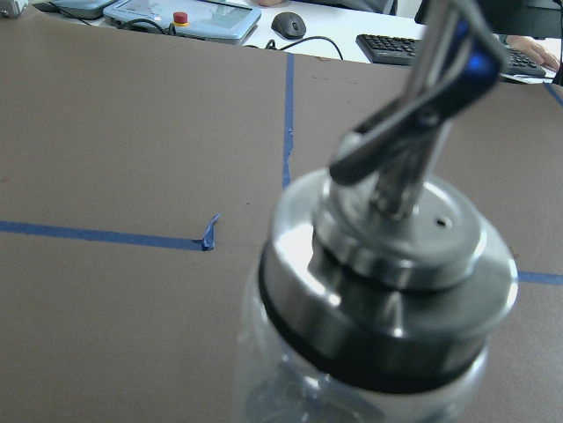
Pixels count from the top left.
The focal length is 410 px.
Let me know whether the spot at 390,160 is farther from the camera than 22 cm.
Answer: No
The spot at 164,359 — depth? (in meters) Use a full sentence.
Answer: The estimated depth of the spot at 164,359 from the camera is 0.230 m.
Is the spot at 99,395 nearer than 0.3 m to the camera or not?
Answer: Yes
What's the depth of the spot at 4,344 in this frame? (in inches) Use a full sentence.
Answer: The spot at 4,344 has a depth from the camera of 8.8 in.
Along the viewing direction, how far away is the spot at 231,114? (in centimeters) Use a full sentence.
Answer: The camera is separated from the spot at 231,114 by 44.7 cm.
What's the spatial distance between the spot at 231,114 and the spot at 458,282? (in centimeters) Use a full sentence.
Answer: In the real scene, the spot at 231,114 and the spot at 458,282 are separated by 37.4 cm, point to point.
